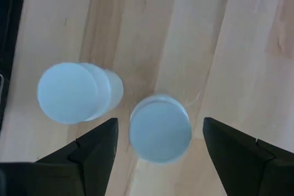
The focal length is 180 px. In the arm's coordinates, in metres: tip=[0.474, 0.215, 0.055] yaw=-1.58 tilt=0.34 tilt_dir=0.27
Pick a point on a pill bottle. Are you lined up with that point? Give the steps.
Pill bottle: pixel (160, 129)
Going straight down, the gripper lands at: (165, 126)
Offset right in the image ≈ -0.003 m
Offset up in the image ≈ 0.000 m
Image right, in the arm's axes = (cos(yaw), sin(yaw)) = (cos(-1.58), sin(-1.58)) = (-0.009, -1.000)
Image up, in the arm's axes = (-sin(yaw), cos(yaw)) = (1.000, -0.009)
Move = offset right · image right + offset up · image up = -0.003 · (-0.009, -1.000) + 0.000 · (1.000, -0.009) = (0.000, 0.003) m
New position = tip + move = (0.474, 0.215) + (0.000, 0.003) = (0.474, 0.218) m
Length of the move = √(0.000² + 0.003²) = 0.003 m
Lined up (within 0.02 m)? 0.003 < 0.02, so yes
